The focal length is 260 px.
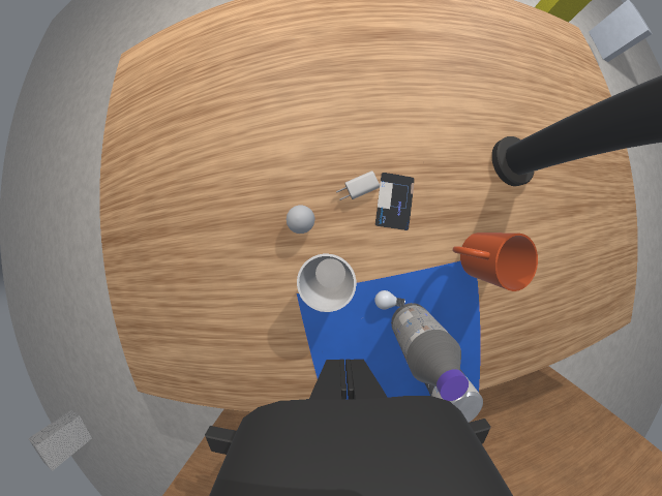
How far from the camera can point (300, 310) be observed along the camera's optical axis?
0.409m

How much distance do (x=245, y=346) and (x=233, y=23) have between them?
0.676 metres

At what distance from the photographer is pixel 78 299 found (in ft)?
3.732

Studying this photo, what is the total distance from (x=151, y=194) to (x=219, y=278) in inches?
8.95

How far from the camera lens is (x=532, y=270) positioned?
0.911ft

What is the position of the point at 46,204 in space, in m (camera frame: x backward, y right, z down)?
(-1.129, -2.307, -0.356)

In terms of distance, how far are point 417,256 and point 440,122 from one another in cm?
23.4

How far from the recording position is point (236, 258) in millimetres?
412

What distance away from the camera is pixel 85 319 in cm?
114.3

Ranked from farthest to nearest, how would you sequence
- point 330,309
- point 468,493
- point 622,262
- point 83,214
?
point 83,214 > point 622,262 > point 330,309 > point 468,493

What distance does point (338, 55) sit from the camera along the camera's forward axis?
378 mm

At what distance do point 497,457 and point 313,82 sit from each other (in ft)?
3.341

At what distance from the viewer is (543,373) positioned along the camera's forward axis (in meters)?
0.732

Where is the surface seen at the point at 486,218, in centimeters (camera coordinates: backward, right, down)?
(-38.1, 26.4, -5.0)

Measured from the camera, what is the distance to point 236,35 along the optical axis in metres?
0.386

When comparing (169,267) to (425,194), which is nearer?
(425,194)

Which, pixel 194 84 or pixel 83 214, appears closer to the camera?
pixel 194 84
